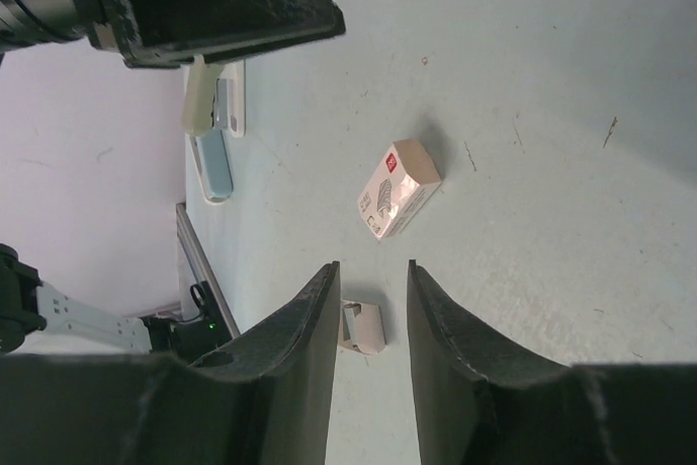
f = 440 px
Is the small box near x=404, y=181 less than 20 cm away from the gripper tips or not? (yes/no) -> Yes.
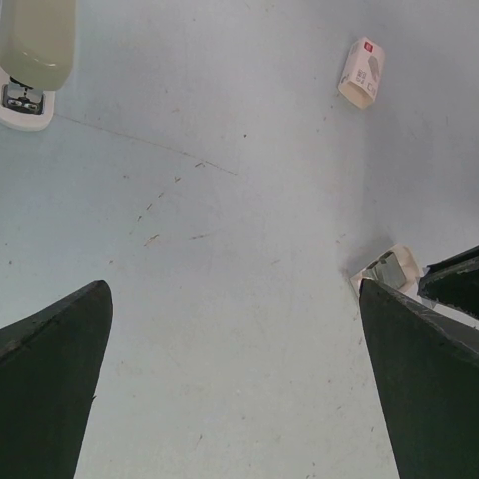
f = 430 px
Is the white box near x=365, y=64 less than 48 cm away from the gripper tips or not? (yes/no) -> Yes.
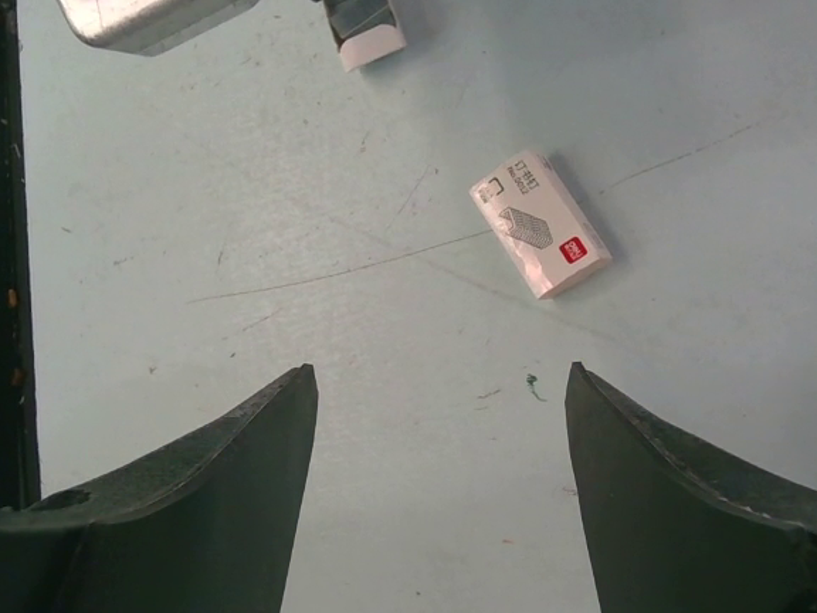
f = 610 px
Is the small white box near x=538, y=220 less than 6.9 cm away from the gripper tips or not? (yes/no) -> No.
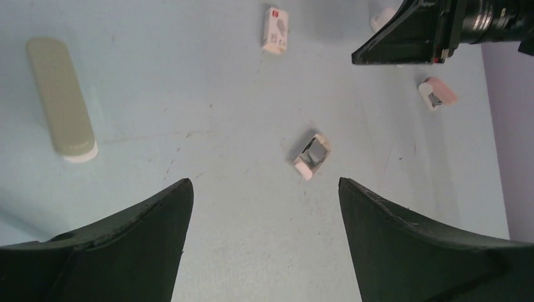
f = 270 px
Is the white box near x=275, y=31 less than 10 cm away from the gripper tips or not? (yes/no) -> No.
